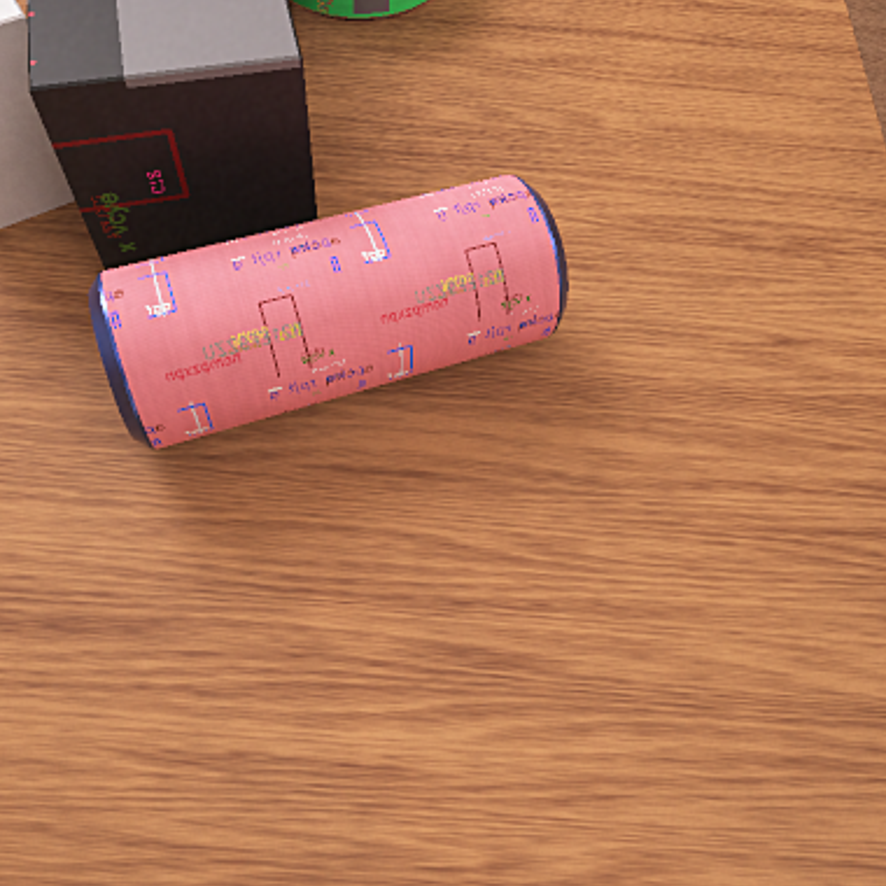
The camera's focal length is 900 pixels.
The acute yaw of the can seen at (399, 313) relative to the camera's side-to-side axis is 20 degrees.
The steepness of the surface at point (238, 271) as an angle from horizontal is 3 degrees.
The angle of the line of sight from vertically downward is 28 degrees.
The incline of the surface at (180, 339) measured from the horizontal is 30 degrees.
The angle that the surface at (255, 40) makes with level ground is 0 degrees.
